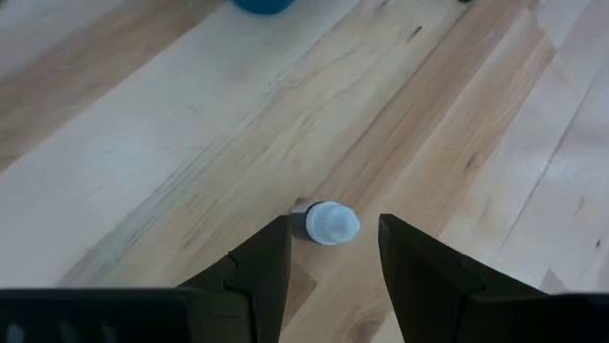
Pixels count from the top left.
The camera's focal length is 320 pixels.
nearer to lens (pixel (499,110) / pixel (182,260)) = pixel (182,260)
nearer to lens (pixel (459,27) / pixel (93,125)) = pixel (93,125)
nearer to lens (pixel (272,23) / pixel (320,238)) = pixel (320,238)
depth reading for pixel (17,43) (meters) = 0.131
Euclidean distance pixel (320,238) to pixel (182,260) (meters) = 0.069
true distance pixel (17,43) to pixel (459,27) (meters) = 0.247
